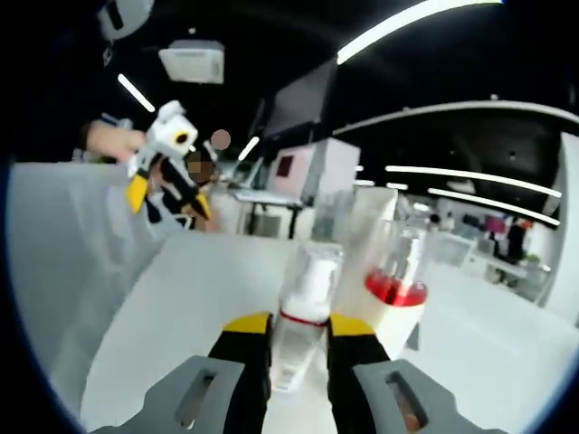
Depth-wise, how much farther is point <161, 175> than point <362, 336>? 18.8 centimetres.
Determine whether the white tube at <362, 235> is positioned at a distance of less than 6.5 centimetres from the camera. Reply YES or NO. NO.
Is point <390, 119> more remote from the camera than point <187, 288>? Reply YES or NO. YES.
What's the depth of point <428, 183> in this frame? 381.0 centimetres.
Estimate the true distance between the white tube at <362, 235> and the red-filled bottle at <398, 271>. 4.5 centimetres.
